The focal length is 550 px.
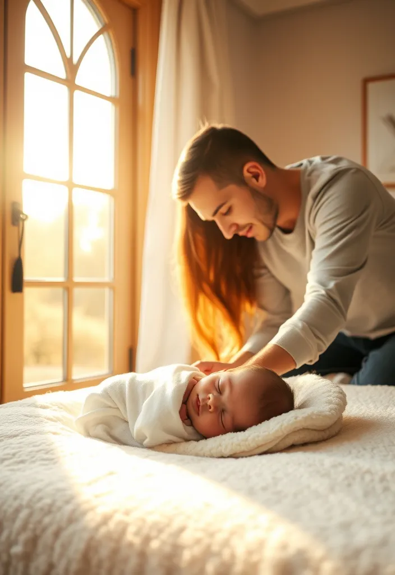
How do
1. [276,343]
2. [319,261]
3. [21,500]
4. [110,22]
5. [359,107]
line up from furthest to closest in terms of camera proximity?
[359,107] → [110,22] → [319,261] → [276,343] → [21,500]

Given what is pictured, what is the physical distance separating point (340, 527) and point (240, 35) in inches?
130

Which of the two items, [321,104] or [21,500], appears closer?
[21,500]

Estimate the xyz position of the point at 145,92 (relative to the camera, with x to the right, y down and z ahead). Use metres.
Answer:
(-0.25, -0.94, 2.68)

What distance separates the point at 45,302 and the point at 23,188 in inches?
18.8

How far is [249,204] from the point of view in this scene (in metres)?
1.63

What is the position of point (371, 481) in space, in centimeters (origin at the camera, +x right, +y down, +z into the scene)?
(22, 25, 71)

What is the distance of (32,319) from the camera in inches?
90.1

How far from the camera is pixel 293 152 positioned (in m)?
3.36

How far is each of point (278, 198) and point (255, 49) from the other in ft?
7.19

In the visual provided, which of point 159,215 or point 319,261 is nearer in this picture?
point 319,261

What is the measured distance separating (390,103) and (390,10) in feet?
1.68

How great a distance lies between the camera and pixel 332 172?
63.2 inches

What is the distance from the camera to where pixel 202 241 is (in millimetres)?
1857

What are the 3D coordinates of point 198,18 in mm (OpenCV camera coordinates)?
(4, -1329, 2738)

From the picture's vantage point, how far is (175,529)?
1.96 feet

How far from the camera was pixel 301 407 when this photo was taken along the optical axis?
1080mm

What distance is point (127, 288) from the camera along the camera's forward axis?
8.89 ft

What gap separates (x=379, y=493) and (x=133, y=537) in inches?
11.7

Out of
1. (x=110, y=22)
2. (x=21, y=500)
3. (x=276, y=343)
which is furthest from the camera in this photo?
(x=110, y=22)

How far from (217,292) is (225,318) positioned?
0.33 ft

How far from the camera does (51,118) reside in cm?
233
